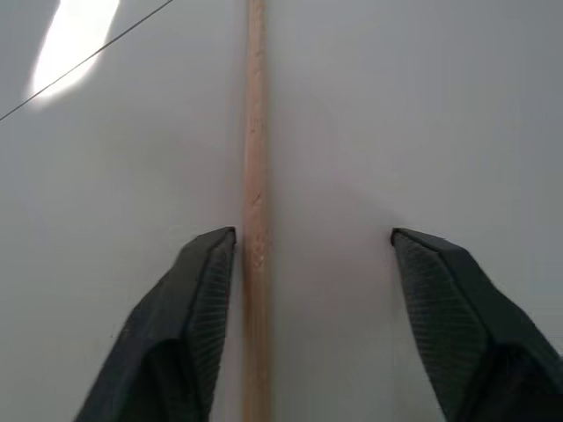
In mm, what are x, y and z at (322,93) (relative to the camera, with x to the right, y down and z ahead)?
(13, -39, 113)

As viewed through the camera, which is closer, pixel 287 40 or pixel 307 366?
pixel 307 366

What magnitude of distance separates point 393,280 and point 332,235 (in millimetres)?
21

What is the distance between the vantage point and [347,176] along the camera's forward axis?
0.345ft

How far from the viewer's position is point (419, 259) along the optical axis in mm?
87

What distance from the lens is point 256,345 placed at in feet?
0.293

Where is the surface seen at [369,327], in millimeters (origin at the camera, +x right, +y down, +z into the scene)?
(23, 30, 92)

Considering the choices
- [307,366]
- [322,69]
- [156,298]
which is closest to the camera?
[156,298]

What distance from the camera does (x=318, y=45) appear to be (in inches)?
4.64

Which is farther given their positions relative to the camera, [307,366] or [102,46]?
[102,46]

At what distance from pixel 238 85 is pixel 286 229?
2.04 inches

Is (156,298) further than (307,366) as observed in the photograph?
No

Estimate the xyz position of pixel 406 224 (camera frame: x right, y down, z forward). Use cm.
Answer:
(3.6, 0.3, 10.1)

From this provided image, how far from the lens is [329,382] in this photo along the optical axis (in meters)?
0.088

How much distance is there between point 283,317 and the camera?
3.68 inches

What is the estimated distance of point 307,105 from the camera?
111 mm

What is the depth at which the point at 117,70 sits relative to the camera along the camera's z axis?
127 millimetres

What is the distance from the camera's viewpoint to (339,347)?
0.297 ft

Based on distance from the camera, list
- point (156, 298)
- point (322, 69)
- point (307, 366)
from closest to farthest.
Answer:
point (156, 298) → point (307, 366) → point (322, 69)

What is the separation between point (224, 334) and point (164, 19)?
4.57 inches

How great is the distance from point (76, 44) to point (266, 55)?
0.249ft

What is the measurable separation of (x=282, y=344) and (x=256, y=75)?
0.084 m

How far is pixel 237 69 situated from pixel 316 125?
0.034 metres
